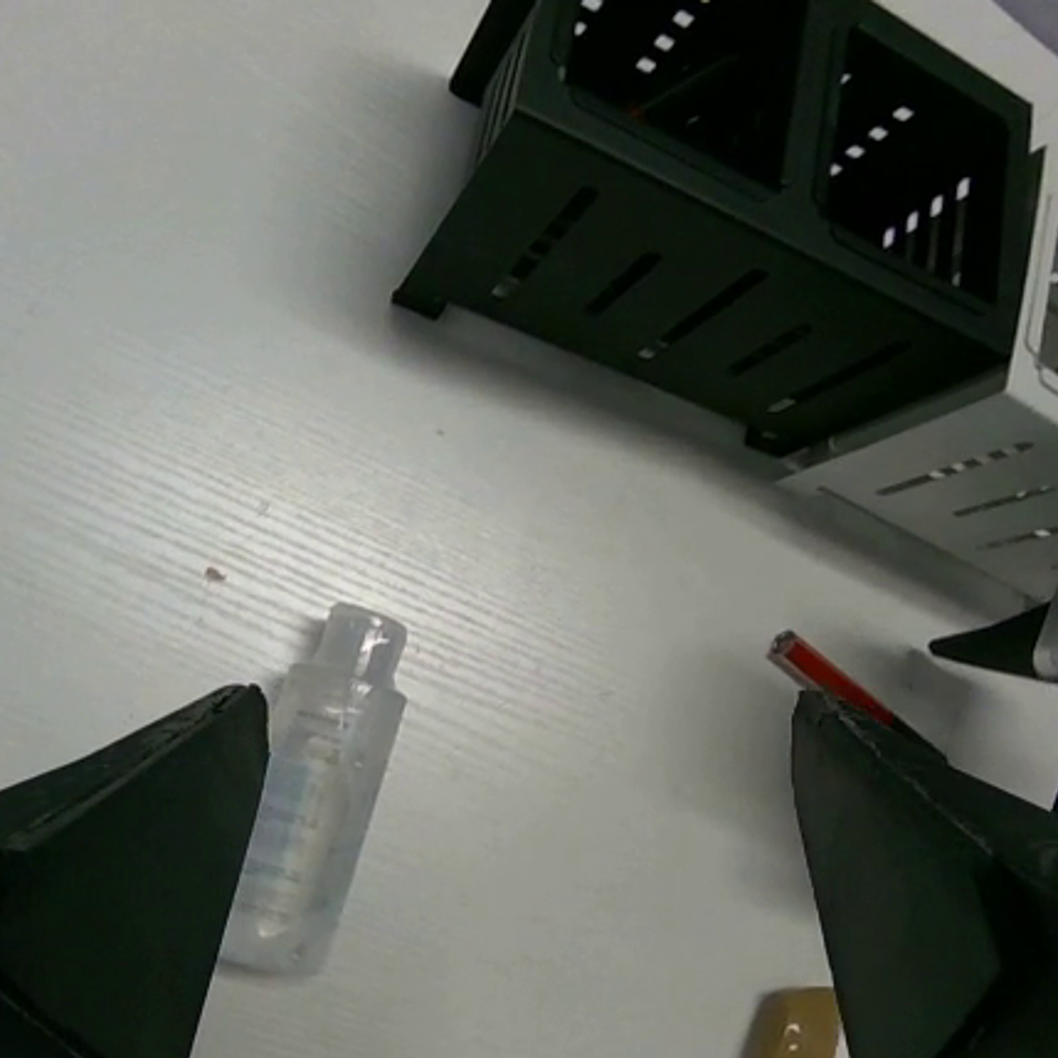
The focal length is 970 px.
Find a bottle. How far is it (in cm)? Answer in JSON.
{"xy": [339, 704], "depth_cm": 31.0}
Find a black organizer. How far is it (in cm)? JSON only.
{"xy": [760, 208], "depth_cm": 29.0}
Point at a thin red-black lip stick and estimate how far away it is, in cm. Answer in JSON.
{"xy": [792, 654], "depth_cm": 42.6}
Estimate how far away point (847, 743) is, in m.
0.121
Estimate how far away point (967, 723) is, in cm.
47.3
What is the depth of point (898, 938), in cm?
10.2
